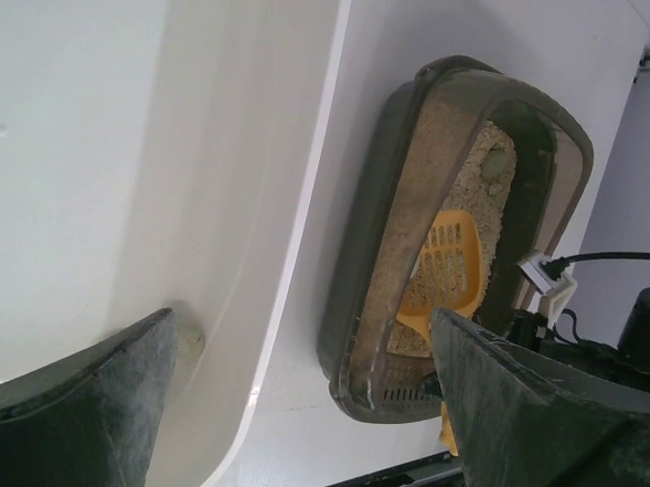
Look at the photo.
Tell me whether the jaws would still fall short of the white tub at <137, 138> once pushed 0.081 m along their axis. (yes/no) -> yes
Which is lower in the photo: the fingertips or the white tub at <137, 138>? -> the fingertips
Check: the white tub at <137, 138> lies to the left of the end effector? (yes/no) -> yes
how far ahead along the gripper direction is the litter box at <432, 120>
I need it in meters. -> 0.234
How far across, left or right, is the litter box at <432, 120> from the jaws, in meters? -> right: 0.104
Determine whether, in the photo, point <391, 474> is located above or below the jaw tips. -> below
